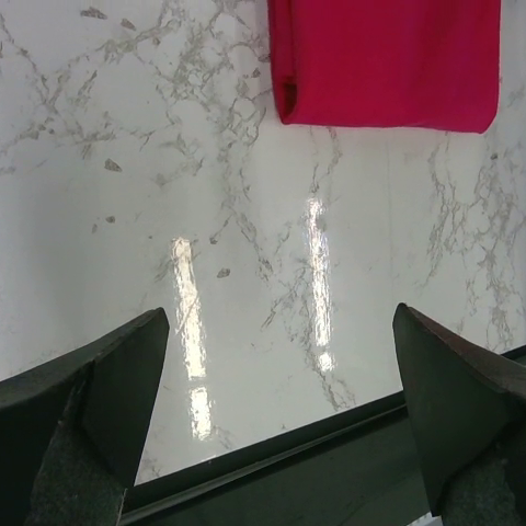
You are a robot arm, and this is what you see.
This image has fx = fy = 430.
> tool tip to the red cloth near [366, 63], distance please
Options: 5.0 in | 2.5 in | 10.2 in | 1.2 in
10.2 in
